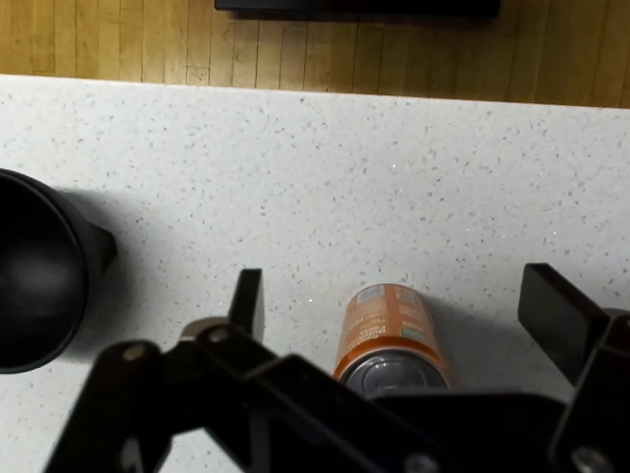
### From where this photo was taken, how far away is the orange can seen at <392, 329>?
approx. 23.2 cm

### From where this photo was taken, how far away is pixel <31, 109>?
approx. 32.1 cm

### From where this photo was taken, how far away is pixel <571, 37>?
approx. 110.7 cm

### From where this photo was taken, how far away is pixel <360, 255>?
approx. 31.6 cm

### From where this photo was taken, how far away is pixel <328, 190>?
approx. 31.2 cm

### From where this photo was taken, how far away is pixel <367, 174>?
approx. 30.8 cm

